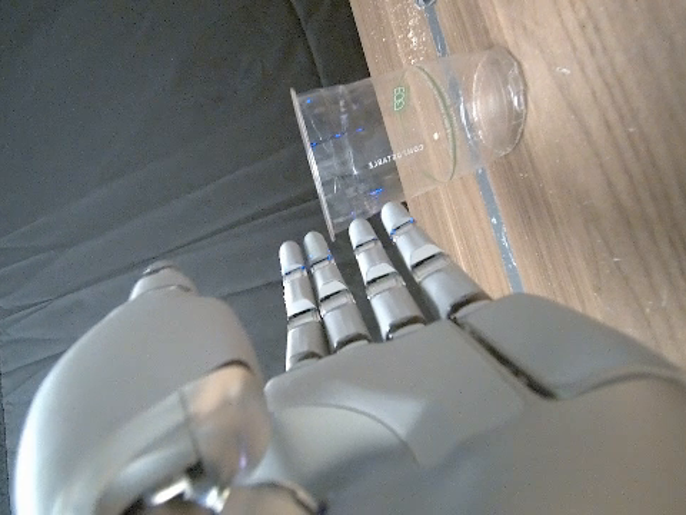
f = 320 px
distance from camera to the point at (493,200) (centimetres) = 26
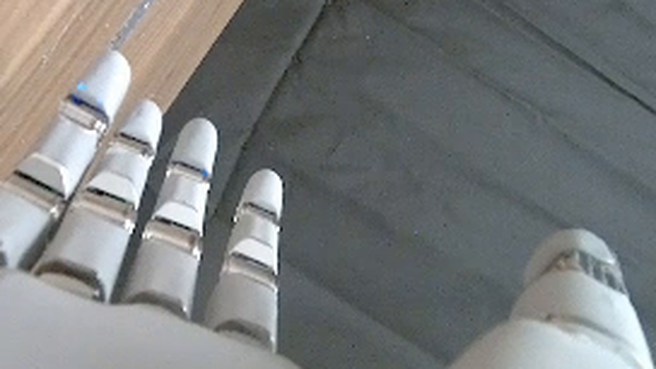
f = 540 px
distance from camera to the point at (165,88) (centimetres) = 50
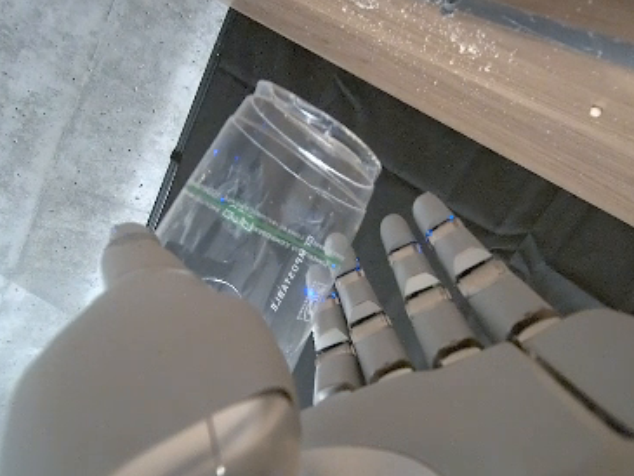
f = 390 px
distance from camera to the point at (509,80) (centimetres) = 27
